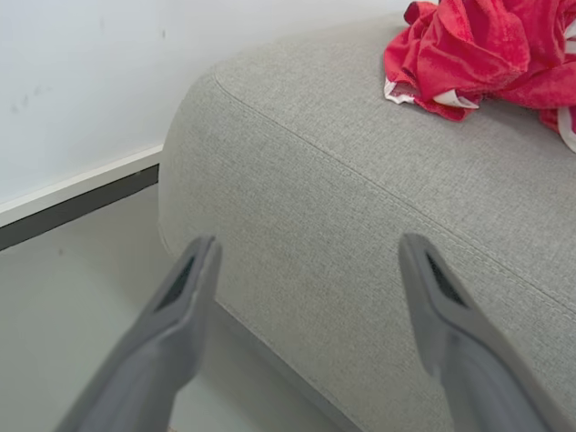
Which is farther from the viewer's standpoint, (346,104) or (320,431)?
(320,431)

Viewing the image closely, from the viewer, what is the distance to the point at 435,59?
375 millimetres

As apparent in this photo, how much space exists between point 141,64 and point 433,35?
42.9cm

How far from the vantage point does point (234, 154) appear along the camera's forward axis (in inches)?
15.73

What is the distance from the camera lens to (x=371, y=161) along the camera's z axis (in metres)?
0.35

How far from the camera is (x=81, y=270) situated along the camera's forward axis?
0.63m

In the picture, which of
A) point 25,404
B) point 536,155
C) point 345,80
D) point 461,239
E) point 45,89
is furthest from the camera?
point 45,89

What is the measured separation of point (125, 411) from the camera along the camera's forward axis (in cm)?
6.5

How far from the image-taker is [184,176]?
0.45 meters

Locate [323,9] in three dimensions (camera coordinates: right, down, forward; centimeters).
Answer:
(7.2, -41.7, 88.4)

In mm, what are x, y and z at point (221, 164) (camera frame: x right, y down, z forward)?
(-60, -48, 410)

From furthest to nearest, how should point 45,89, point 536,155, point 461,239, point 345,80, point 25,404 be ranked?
point 45,89, point 25,404, point 345,80, point 536,155, point 461,239

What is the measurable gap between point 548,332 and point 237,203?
26.4 cm

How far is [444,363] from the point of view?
79 millimetres

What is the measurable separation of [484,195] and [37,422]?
0.50 metres

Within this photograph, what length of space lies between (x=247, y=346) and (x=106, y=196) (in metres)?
0.34

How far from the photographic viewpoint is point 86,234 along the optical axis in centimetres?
68.6

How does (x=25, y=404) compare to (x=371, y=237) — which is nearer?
(x=371, y=237)

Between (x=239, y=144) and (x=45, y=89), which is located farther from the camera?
(x=45, y=89)

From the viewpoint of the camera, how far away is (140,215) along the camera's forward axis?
0.74m

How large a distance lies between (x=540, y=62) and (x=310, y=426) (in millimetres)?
451

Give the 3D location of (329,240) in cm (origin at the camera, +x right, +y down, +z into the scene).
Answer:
(3.4, 1.9, 35.7)

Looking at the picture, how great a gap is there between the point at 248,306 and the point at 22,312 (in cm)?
31.8
